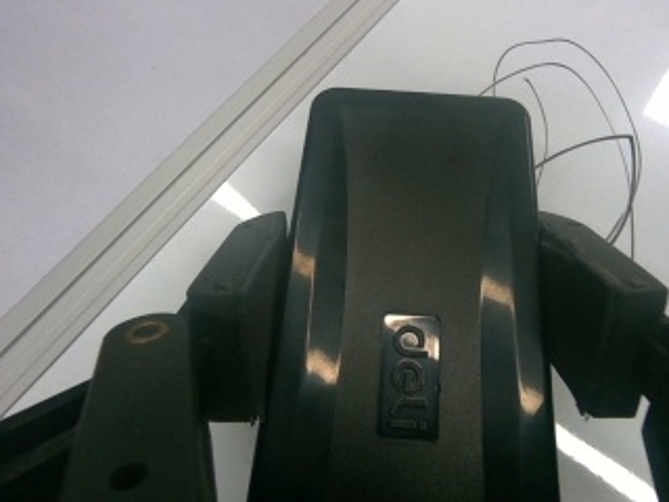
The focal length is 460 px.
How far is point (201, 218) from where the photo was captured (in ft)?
0.411

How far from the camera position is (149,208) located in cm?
12.8

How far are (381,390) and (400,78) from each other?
10.4 cm

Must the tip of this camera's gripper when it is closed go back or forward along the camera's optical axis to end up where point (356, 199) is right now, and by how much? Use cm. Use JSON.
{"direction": "back", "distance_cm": 2.7}

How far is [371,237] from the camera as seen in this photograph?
0.081m

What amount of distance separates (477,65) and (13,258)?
14.5 cm

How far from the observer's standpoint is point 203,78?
0.489ft

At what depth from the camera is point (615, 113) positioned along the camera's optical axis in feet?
0.433

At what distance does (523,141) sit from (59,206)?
0.123 meters

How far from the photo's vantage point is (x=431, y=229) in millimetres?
81

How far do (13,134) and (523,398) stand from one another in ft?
0.517

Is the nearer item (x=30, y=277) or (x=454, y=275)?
(x=454, y=275)

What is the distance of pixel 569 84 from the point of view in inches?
5.39

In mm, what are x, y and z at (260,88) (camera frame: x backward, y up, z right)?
(-143, 50, -23)

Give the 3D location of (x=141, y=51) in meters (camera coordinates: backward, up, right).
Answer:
(-0.155, 0.066, -0.064)

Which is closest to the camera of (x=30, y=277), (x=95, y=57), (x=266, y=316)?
(x=266, y=316)

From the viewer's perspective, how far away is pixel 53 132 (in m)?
0.143

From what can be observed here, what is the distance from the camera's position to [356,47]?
147 mm

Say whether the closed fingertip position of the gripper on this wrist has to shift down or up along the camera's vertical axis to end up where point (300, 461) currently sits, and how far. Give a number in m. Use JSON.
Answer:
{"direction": "down", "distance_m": 0.023}

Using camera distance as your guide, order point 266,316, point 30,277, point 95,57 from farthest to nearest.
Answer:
point 95,57
point 30,277
point 266,316

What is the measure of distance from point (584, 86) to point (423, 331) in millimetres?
111

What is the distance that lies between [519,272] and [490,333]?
1.3 centimetres

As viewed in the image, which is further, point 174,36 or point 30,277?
point 174,36

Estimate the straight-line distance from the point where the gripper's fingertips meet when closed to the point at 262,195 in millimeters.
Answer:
48

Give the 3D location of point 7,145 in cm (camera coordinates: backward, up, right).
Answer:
(-14.2, 3.1, -9.7)

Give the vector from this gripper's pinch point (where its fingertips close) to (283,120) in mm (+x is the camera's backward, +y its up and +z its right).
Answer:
(-27, 48, -34)

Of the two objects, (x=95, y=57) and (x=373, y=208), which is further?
(x=95, y=57)
